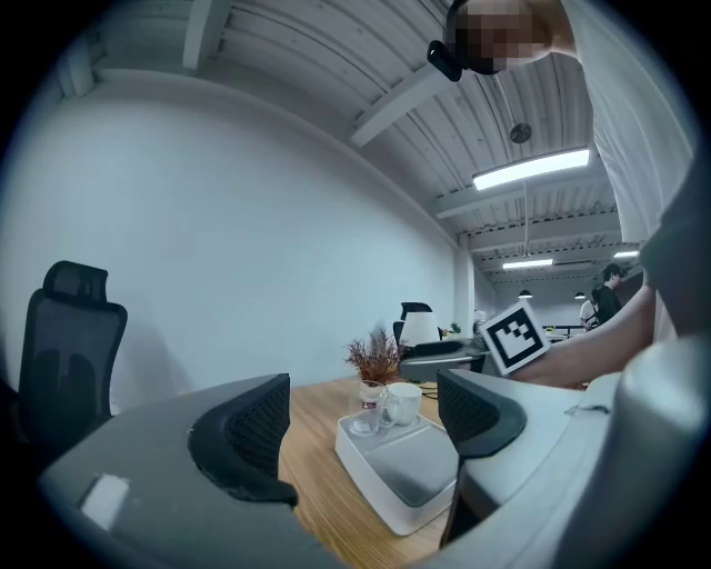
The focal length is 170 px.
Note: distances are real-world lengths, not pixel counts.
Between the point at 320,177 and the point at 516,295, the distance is 5.62 metres.
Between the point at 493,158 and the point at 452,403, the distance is 2.49 metres.
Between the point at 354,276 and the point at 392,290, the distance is 0.52 metres.
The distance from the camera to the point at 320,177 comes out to 1.22 metres.
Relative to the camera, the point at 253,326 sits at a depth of 0.91 metres.
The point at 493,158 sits 1.34 metres from the camera.
